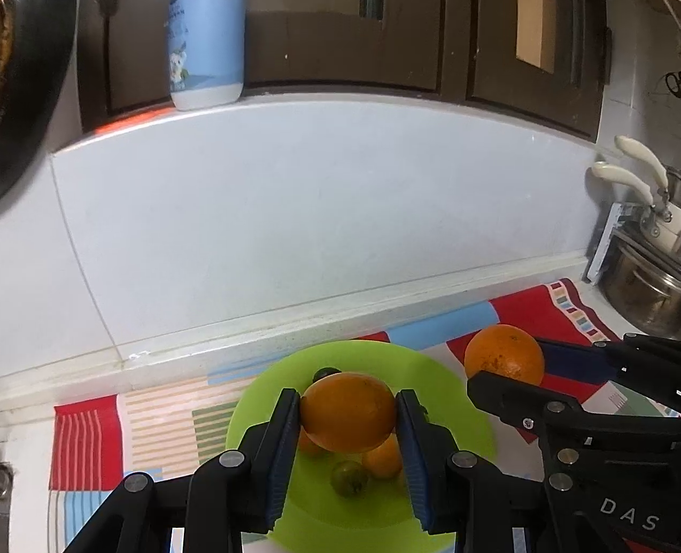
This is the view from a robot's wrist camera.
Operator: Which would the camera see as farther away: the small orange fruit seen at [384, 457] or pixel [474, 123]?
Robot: Pixel [474, 123]
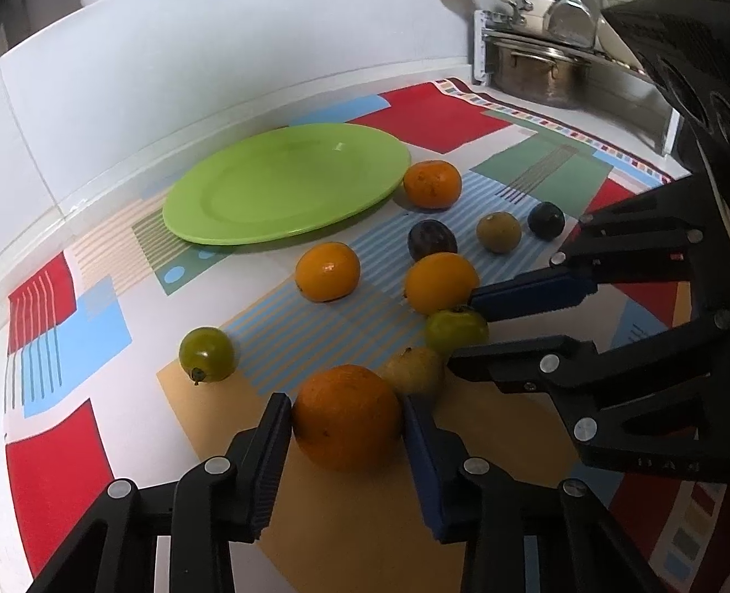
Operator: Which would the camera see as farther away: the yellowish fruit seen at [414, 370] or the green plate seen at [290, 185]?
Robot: The green plate
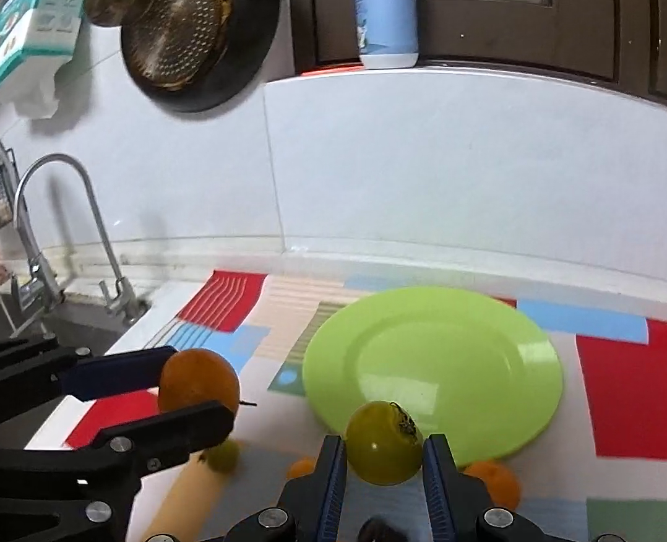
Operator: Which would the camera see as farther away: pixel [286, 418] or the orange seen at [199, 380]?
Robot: Pixel [286, 418]
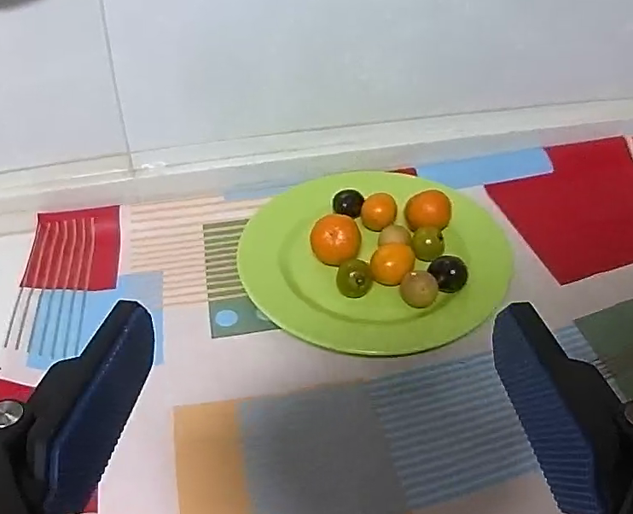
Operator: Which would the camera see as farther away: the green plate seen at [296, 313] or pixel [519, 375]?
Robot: The green plate seen at [296, 313]
